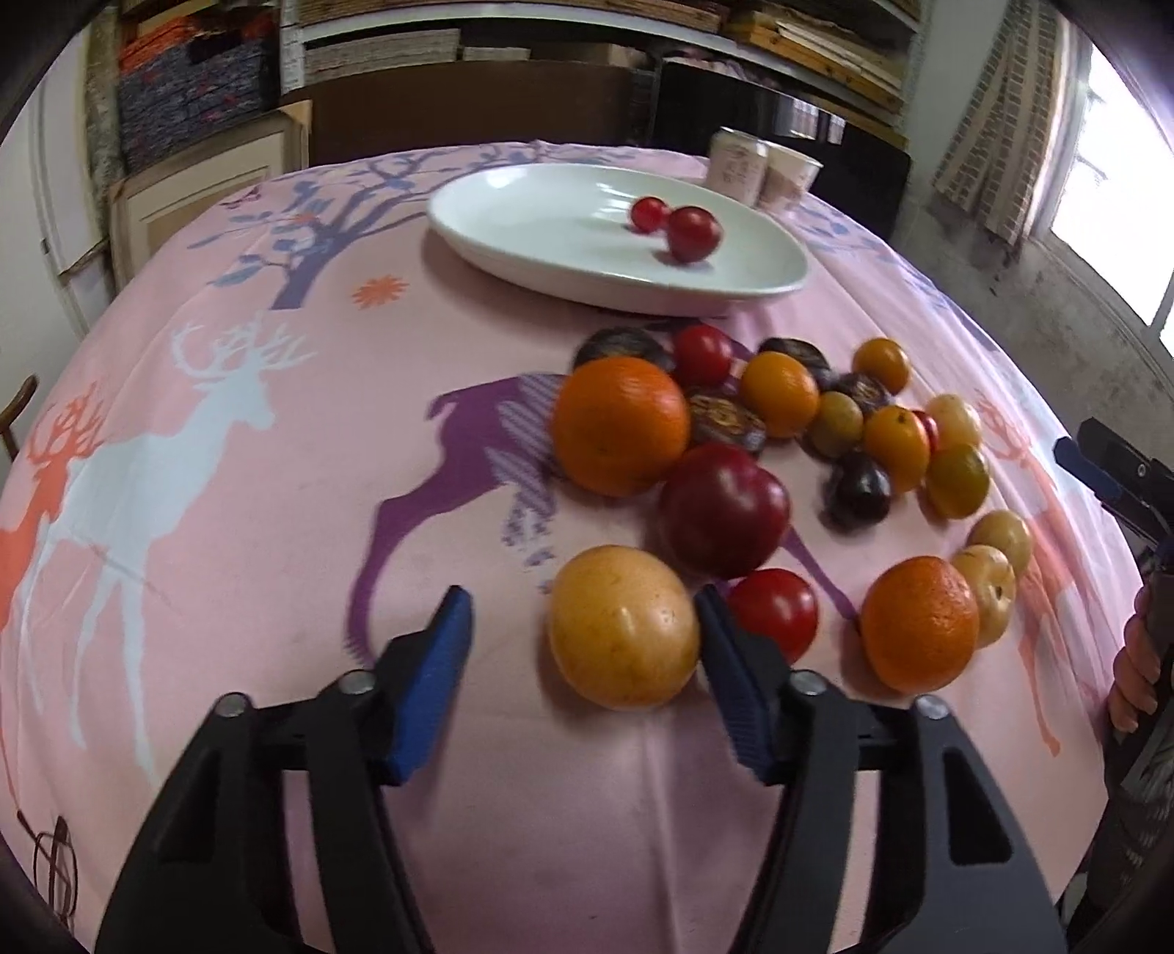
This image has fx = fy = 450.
Q1. If the photo were read like a map with north at the top, which of the yellow fruit seen at (621, 627) or the orange seen at (621, 415) would be further south?
A1. The yellow fruit.

Q2. If each half of the frame held a separate inventory, which half's inventory, left or right, would be missing the red tomato seen at (772, 604)?
A2. Left.

Q3. Would swinging the camera left bring the red tomato seen at (772, 604) closer to the middle of the image?
A3. No.

